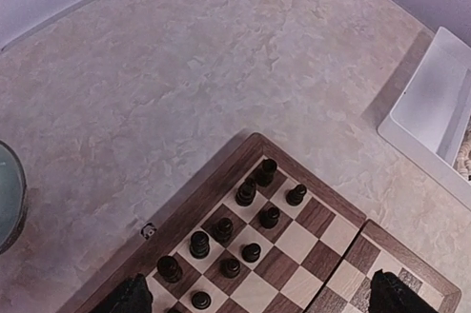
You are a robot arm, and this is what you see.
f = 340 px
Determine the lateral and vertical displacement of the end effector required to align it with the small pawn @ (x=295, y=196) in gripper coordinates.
Shift 3.6 centimetres right and 9.8 centimetres down.
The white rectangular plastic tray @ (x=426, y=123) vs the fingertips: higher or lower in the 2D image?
The white rectangular plastic tray @ (x=426, y=123) is higher in the 2D image.
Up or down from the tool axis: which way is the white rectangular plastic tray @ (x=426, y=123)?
The gripper should go down.
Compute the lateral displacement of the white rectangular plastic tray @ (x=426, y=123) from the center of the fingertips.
That's 23.5 centimetres right.
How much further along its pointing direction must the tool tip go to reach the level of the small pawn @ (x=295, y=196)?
Something like 17.7 centimetres.
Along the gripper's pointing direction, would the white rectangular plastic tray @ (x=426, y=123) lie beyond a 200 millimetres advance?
Yes.
